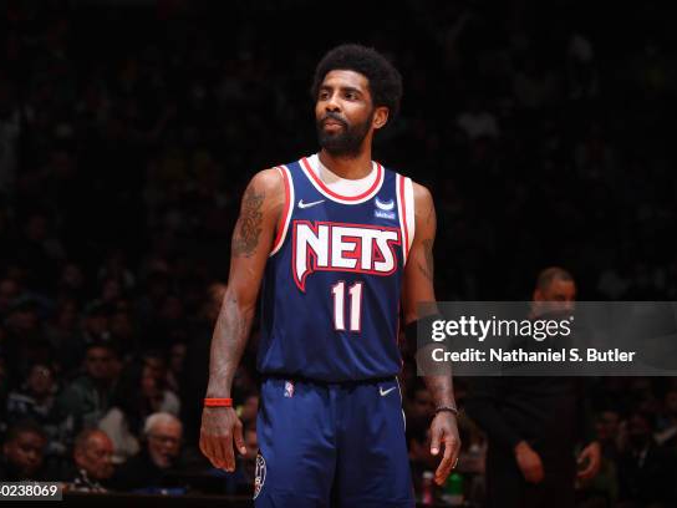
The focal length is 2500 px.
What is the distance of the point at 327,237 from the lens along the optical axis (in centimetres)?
816

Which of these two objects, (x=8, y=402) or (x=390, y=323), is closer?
(x=390, y=323)

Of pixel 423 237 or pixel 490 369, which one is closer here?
pixel 423 237

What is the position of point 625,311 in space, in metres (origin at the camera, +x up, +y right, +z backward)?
(-0.45, 2.24, -19.57)

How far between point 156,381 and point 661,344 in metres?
3.72

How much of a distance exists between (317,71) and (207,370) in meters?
7.10

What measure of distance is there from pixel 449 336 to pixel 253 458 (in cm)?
171

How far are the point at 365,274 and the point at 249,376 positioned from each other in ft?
28.1

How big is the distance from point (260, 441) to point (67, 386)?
9446 mm

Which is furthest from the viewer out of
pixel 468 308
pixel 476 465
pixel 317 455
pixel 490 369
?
pixel 468 308

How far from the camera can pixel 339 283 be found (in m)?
8.13

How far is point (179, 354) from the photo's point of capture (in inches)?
732

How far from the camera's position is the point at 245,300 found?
817 cm

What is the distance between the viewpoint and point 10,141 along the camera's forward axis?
71.5 feet

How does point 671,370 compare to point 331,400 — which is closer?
point 331,400

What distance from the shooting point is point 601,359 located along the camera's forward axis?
55.8 ft

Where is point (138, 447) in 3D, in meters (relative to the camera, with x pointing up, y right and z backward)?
(-1.27, -1.31, -16.38)

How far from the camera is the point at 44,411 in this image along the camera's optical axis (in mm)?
16950

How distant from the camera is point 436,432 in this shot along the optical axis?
327 inches

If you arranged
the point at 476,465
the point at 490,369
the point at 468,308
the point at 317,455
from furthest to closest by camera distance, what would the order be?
the point at 468,308, the point at 476,465, the point at 490,369, the point at 317,455

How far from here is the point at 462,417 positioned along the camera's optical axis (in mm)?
16938

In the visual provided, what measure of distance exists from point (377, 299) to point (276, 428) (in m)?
0.58

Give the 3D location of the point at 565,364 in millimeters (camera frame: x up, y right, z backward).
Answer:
(-590, 1217, -13410)
